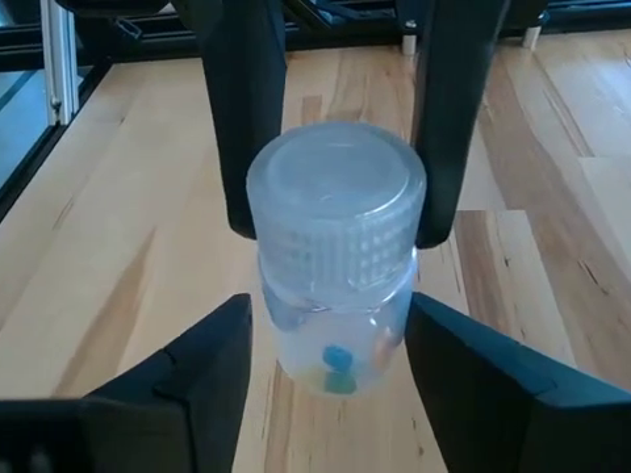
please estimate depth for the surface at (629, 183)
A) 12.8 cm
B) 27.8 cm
B
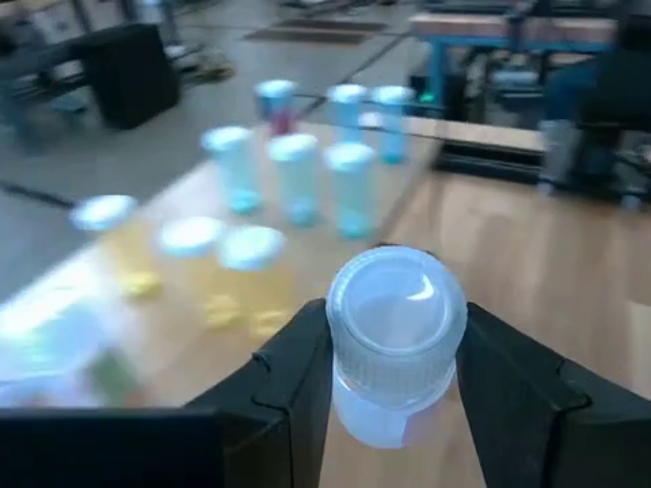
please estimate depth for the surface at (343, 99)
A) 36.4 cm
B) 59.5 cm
A
